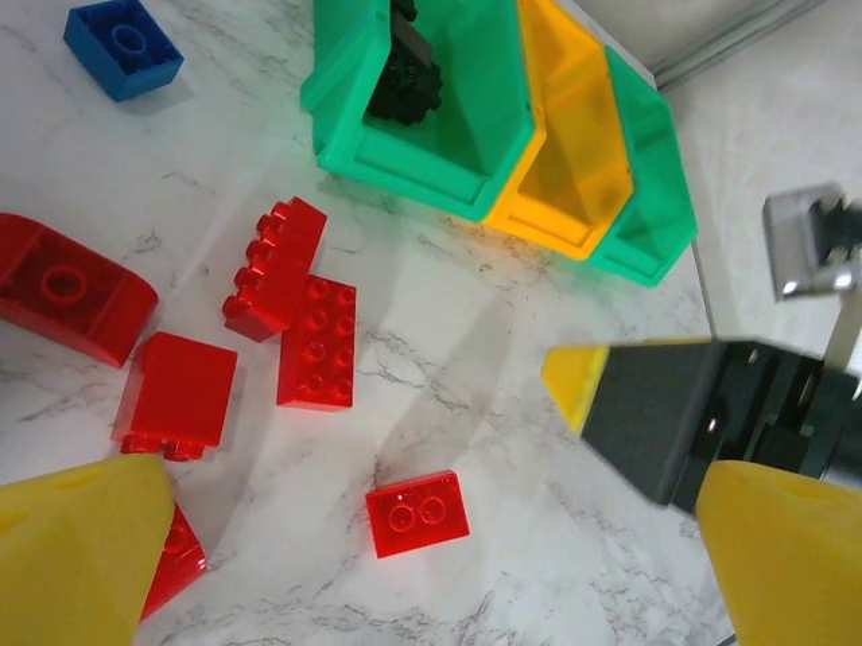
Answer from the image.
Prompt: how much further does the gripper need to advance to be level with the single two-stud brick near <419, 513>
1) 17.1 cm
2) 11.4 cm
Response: 2

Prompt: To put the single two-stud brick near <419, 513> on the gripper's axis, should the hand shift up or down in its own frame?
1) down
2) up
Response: 1

